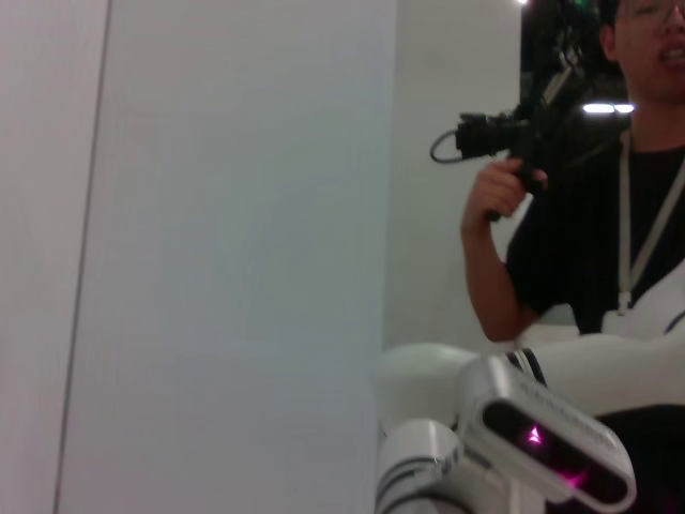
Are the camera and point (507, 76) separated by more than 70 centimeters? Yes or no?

yes

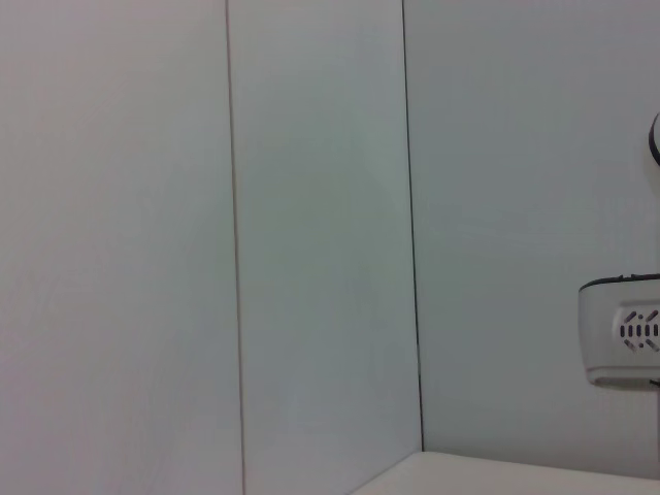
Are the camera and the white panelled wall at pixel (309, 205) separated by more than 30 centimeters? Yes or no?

yes

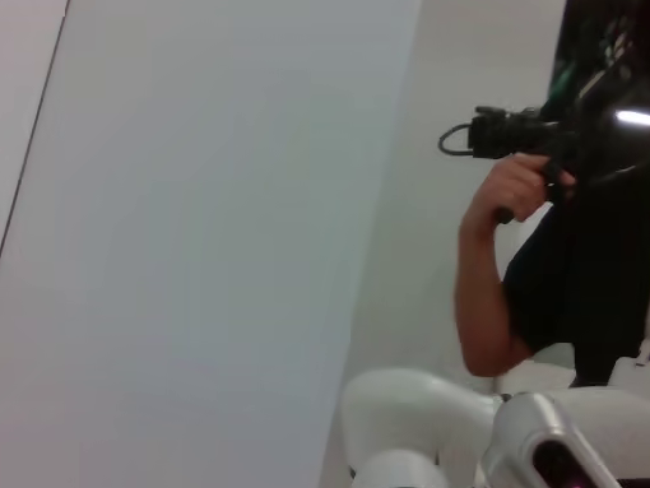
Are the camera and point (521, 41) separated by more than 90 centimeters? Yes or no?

yes

